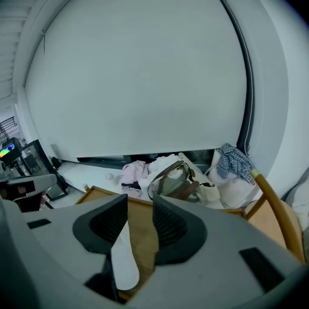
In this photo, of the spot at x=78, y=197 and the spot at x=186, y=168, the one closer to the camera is the spot at x=186, y=168.
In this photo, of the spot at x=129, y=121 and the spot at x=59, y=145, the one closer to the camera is the spot at x=129, y=121.
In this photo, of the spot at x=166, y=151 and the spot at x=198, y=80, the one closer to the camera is the spot at x=198, y=80.
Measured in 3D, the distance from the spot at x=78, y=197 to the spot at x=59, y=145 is 0.90 m.
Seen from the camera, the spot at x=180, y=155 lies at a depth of 0.60 m.
